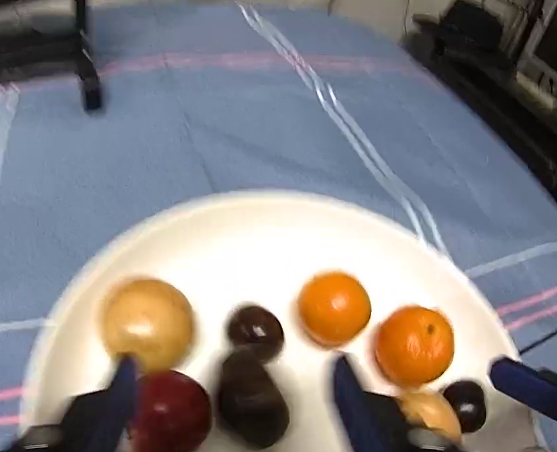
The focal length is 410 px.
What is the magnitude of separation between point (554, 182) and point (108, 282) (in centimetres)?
99.1

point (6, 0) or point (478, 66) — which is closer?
point (6, 0)

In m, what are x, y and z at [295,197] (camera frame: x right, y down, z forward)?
(0.010, -0.017, 0.245)

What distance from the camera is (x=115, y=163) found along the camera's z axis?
11.13 inches

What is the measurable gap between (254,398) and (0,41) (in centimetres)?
38.1

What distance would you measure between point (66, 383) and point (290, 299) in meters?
0.128

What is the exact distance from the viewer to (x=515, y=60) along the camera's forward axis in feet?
4.140

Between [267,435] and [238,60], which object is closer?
[267,435]

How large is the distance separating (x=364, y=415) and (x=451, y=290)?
17.0 cm

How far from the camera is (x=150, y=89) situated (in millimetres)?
354

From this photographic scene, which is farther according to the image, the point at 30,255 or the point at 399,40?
the point at 399,40

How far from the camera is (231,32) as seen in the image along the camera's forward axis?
45.5cm

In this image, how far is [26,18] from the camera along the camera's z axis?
423 mm

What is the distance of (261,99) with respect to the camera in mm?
365

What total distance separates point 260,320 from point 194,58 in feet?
1.043

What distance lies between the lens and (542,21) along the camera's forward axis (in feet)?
3.571

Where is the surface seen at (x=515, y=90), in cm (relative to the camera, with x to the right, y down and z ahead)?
(62.8, -36.1, 89.2)

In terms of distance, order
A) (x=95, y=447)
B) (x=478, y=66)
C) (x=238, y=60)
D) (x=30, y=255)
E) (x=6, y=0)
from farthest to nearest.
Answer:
1. (x=478, y=66)
2. (x=238, y=60)
3. (x=6, y=0)
4. (x=30, y=255)
5. (x=95, y=447)

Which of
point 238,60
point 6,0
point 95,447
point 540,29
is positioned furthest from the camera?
point 540,29

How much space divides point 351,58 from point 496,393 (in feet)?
1.325

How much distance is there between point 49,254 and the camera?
21.5 centimetres

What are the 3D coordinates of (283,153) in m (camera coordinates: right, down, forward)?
(0.005, -0.058, 0.320)

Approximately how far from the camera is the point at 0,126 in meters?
0.288
